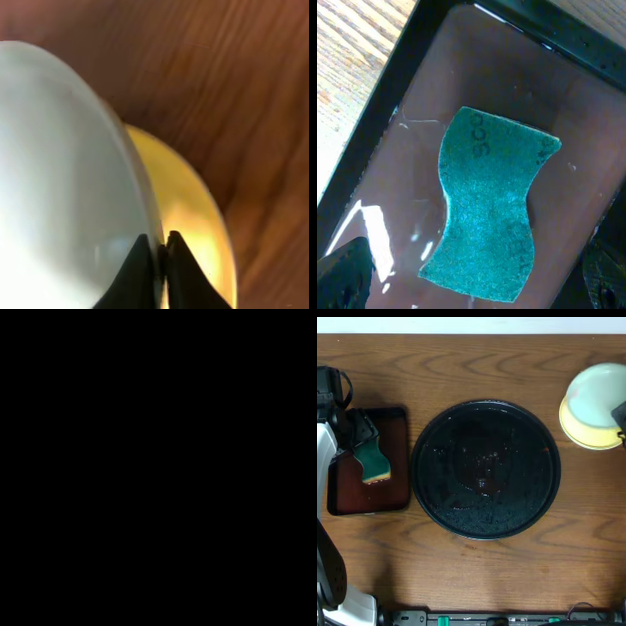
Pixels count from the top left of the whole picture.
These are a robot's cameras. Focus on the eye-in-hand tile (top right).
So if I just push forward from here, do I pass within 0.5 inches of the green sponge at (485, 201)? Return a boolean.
false
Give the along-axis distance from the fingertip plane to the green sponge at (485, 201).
3.0 inches
